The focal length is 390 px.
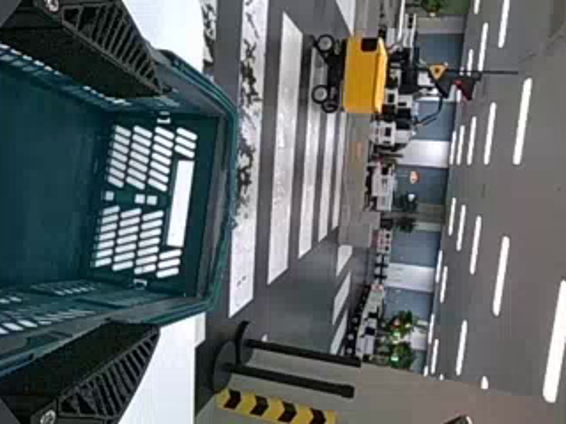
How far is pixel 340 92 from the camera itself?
13.726 ft

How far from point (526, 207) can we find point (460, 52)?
925.1cm

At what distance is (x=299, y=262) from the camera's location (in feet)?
14.134

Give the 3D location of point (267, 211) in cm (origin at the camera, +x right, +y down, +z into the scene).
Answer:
(-11.7, -0.7, 314.5)

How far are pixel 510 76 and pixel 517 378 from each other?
16.505 ft

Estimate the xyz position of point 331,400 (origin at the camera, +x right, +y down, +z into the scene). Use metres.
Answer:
(0.327, 1.260, 2.541)

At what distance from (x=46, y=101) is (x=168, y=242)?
0.559 ft

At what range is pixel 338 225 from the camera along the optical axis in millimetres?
6615

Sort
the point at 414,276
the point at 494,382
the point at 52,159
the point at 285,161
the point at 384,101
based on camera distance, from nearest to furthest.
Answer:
the point at 52,159 < the point at 285,161 < the point at 494,382 < the point at 384,101 < the point at 414,276

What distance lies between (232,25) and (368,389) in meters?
2.560

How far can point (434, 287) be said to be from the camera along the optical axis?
1349.4 centimetres

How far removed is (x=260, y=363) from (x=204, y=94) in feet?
10.010

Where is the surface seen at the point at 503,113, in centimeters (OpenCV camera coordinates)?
(402.4, -179.8, 673.3)

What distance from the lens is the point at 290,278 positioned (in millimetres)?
4011

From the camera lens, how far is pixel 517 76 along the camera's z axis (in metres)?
6.097

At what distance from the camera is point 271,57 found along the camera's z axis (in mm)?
2882

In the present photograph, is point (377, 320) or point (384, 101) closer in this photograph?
point (384, 101)

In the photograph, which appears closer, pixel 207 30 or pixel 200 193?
pixel 200 193

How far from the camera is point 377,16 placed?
7.095 meters

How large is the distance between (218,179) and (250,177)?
7.763ft

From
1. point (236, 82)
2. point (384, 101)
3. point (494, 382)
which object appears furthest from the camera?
point (384, 101)

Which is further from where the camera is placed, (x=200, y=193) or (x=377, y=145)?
(x=377, y=145)

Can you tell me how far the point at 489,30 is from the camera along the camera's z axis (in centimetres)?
862.6
